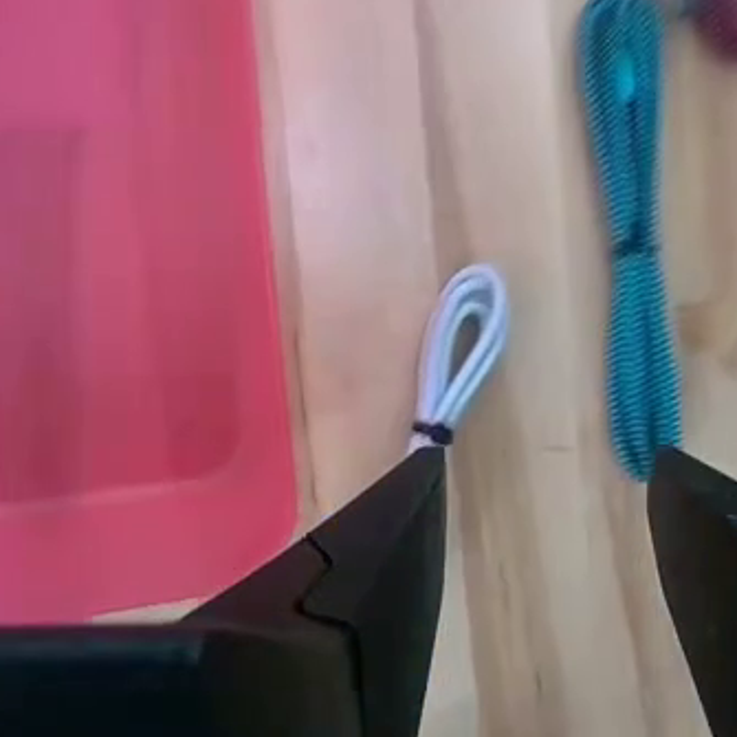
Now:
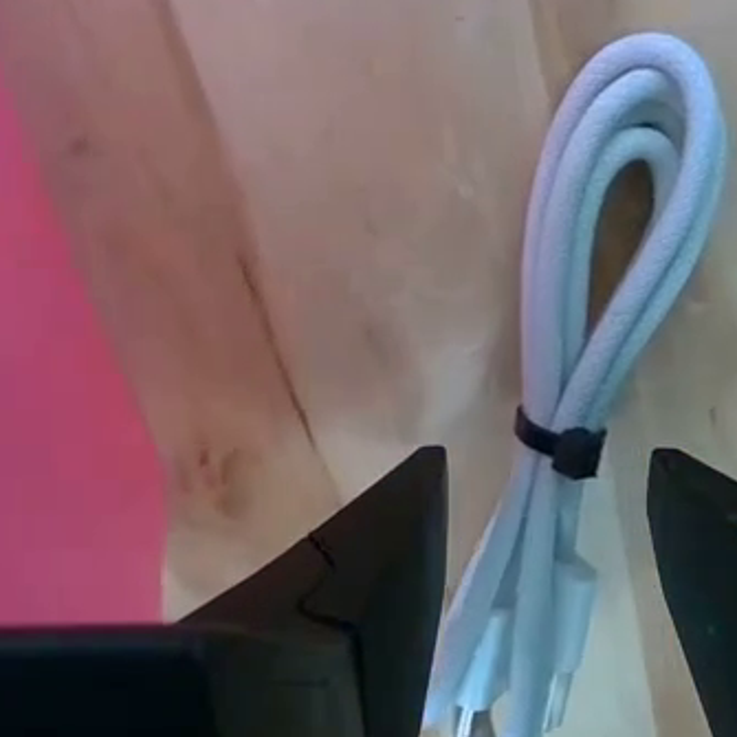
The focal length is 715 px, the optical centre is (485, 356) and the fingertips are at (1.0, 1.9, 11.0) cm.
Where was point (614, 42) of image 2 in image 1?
[467, 267]
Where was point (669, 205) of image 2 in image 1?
[486, 338]
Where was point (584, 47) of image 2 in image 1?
[453, 264]
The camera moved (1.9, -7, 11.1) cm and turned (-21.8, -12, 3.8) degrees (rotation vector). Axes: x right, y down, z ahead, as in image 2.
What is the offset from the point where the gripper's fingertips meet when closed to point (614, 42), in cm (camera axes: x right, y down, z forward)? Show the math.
In image 1: (467, 267)
Lens distortion: too large to triangulate
Depth ≈ 9.1 cm
Right of the camera = (x − centre x) × depth / focal length = (614 − 485) × 9.1 / 715 = 1.6 cm
Down from the camera = (y − centre y) × depth / focal length = (42 − 356) × 9.1 / 715 = -4.0 cm
Offset = (right, down, depth) − fingertips = (1.6, -4.0, 9.1) − (1.0, 1.9, 11.0) = (0.6, -5.9, -1.9) cm
Between the fingers? no
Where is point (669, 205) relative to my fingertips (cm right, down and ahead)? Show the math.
In image 1: (486, 338)
Lens distortion: small
With the camera's turn undone = (486, 338) rotated by (21.8, 12, -3.8) degrees = (636, 39)
Shift in y = 39 − 205 = -166 px
Pixels from centre = 39 − 356 = -317 px
Depth = (focal length × move down − pixels from centre × move ahead) / shift = (715 × (-7) − (-317) × 11.1) / (-166) = (-5005 − (-3518.7)) / (-166) = -1486.3 / (-166) = 9.0 cm
Right of the camera = (x − centre x) × depth / focal length = (669 − 485) × 9.0 / 715 = 2.3 cm
Down from the camera = (y − centre y) × depth / focal length = (205 − 356) × 9.0 / 715 = -1.9 cm
Offset = (right, down, depth) − fingertips = (2.3, -1.9, 9.0) − (1.0, 1.9, 11.0) = (1.3, -3.8, -2.0) cm
Between the fingers? no
